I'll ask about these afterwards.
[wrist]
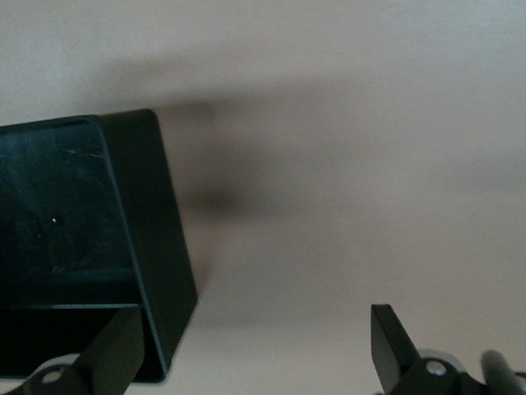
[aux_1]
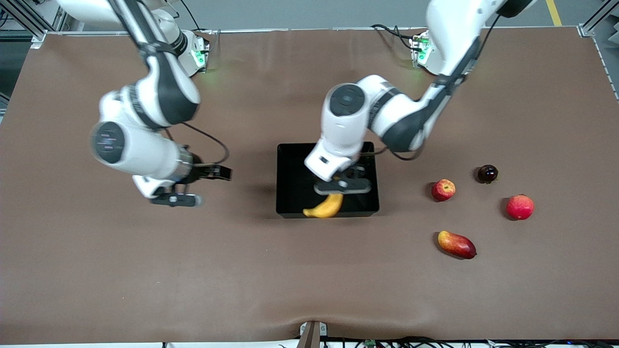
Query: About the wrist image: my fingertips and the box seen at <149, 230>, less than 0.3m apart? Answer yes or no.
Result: yes
